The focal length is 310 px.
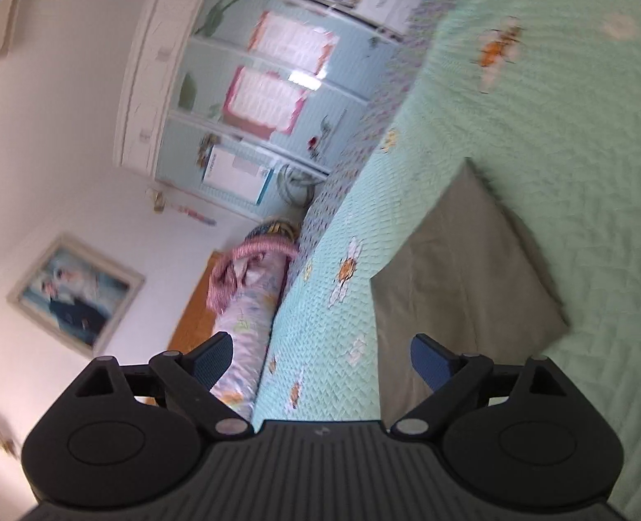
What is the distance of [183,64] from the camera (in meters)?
1.99

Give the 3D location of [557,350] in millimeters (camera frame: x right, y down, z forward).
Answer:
(163, 61, 160)

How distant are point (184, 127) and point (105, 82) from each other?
0.89 meters

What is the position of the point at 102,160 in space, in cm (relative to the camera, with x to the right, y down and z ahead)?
(-214.4, -99.0, 235.6)

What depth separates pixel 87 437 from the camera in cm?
4.3

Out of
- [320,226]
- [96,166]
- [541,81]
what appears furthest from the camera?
[96,166]

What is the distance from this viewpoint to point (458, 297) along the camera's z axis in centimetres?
26.8

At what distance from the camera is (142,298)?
185.1 centimetres

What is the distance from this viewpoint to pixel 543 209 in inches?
8.87

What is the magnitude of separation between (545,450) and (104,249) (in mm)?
2534

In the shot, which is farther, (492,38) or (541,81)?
(492,38)

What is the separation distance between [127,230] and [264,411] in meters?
1.99

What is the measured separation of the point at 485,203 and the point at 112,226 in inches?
102.82

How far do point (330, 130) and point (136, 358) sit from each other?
216.1 cm

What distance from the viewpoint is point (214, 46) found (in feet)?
6.25

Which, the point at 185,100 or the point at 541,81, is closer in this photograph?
the point at 541,81

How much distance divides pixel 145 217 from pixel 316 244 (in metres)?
1.86

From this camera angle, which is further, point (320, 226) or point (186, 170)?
point (186, 170)

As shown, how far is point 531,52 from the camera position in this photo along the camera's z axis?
27.6cm

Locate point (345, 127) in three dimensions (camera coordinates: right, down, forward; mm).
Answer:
(194, -1061, 2297)

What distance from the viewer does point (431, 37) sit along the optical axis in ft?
2.47

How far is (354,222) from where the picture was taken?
0.83 m

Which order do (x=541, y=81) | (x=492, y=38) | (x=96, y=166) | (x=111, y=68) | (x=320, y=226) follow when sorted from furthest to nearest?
(x=96, y=166) > (x=111, y=68) > (x=320, y=226) > (x=492, y=38) > (x=541, y=81)
